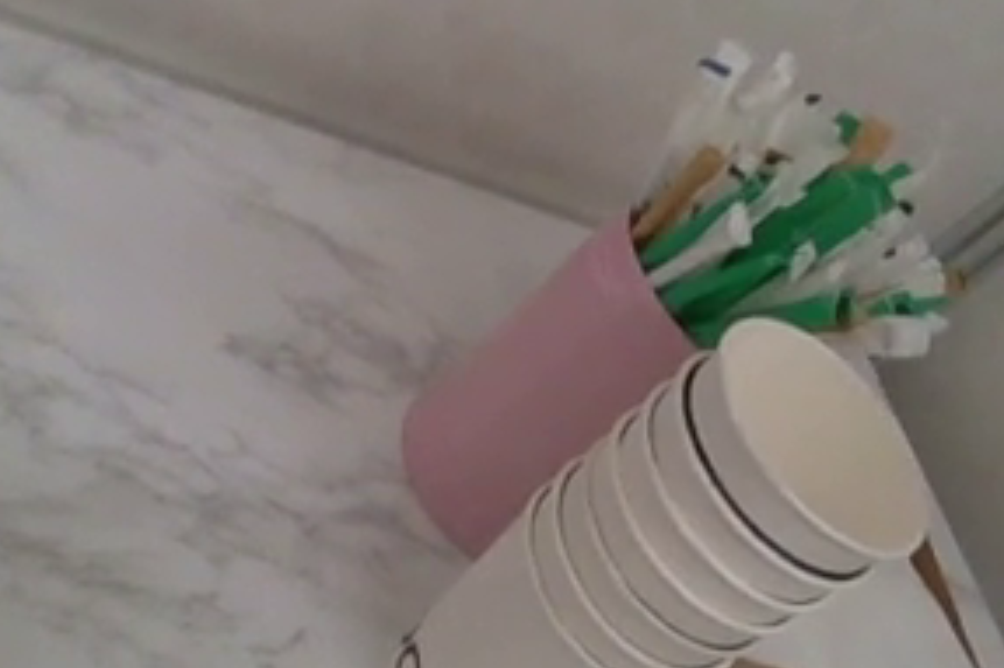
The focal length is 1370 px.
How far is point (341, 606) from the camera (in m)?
0.554
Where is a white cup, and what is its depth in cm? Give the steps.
Position in the image: (802, 445)
Edge pixels: (715, 358), (908, 551)
Size in pixels = sqrt((908 - 715)^2 + (551 - 358)^2) = 273 px
Actual size ≈ 8.4 cm
Distance = focal length * actual size / size in pixels = 1370 * 8.4 / 273 = 42.2 cm
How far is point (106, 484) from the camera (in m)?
0.522
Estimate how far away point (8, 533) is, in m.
0.483
